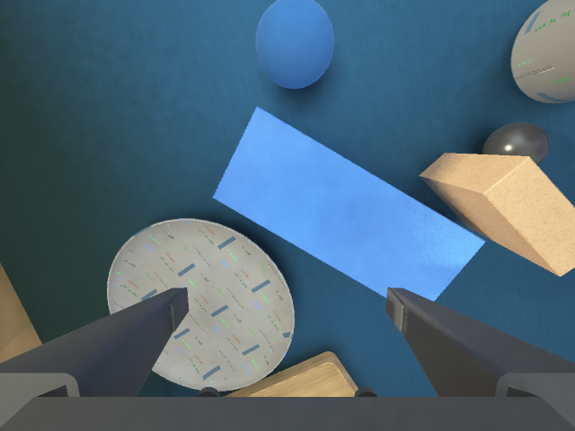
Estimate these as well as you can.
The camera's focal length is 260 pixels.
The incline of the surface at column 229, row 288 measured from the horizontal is 0°.
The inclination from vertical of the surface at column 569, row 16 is 0°.
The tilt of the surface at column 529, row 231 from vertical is 90°.
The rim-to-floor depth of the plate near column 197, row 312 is 0.6 in.
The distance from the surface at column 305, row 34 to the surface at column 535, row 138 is 6.7 in.
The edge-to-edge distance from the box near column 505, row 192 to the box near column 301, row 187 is 0.2 in.
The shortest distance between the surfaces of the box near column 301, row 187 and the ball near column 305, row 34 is 0.9 in.
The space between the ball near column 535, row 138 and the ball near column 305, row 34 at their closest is 5.3 in.
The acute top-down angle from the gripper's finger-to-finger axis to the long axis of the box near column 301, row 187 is 29°.
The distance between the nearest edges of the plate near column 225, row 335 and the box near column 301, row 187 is 1.0 in.
